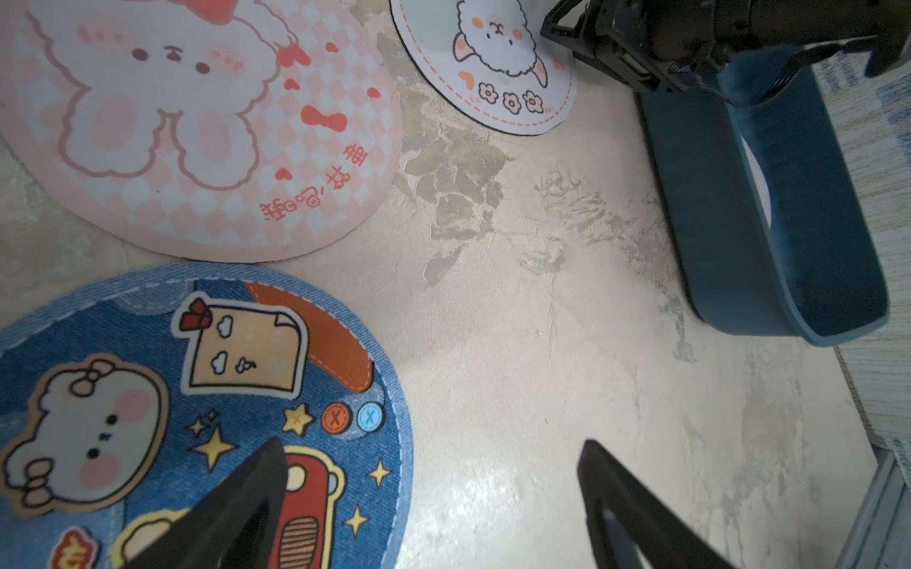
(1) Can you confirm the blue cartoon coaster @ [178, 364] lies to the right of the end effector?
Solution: Nope
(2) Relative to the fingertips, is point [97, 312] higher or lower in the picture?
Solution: Higher
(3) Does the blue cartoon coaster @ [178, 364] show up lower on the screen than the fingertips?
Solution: Nope
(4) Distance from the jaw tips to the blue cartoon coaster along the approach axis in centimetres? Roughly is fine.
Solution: 4
